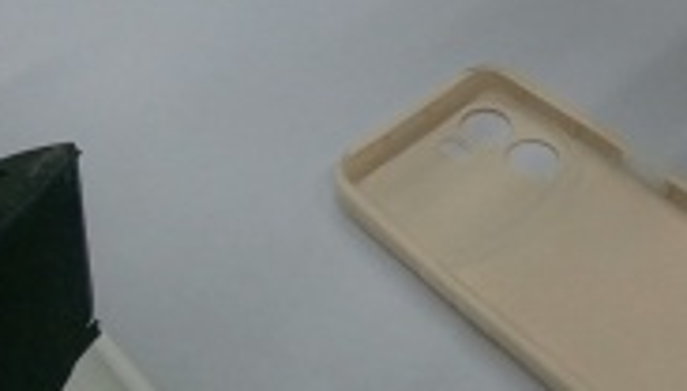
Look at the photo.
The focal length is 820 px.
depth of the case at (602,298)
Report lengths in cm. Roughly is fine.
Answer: 24
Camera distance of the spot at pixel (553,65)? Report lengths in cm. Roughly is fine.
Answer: 31
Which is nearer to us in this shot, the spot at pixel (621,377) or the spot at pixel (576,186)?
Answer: spot at pixel (621,377)
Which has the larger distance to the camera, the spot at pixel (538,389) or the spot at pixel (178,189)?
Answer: spot at pixel (178,189)
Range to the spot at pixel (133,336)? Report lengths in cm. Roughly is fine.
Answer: 24
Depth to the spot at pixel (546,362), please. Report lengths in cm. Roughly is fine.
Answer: 22
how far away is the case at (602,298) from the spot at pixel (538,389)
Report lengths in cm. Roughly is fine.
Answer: 4
